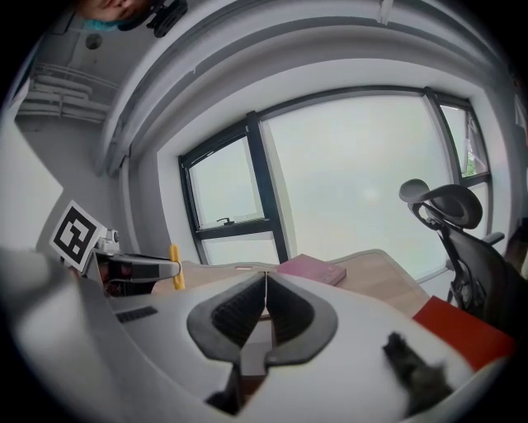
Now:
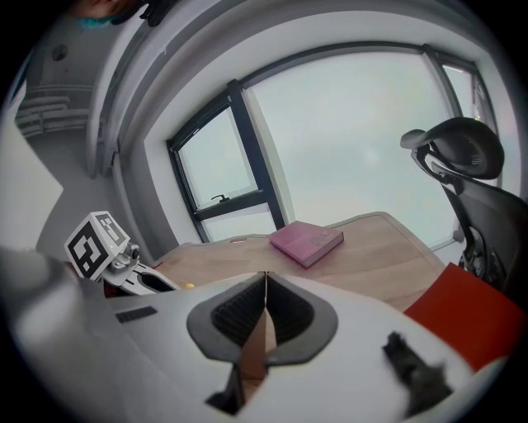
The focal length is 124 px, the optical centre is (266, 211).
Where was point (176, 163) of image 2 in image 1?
[185, 180]
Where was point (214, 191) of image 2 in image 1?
[220, 213]
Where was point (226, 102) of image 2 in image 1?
[243, 131]
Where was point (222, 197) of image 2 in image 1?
[227, 220]
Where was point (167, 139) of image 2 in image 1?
[180, 155]
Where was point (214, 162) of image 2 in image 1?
[223, 185]
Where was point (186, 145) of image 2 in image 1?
[197, 165]
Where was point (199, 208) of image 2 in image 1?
[201, 227]
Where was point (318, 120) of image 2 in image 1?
[326, 159]
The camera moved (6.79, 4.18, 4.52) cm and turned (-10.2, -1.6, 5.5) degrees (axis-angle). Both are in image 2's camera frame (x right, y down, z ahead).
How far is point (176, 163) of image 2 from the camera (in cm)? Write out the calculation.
In image 1: (185, 180)
Lens distortion: too large to triangulate
Estimated depth ≈ 108.1 cm
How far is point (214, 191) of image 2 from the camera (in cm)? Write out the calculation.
In image 1: (220, 213)
Lens distortion: small
Without the rotation = (220, 213) rotated by (10.2, 1.6, -5.5) degrees = (223, 195)
Disparity in x = 223 - 214 = 9 px, too small to triangulate
Estimated depth ≈ 111.0 cm
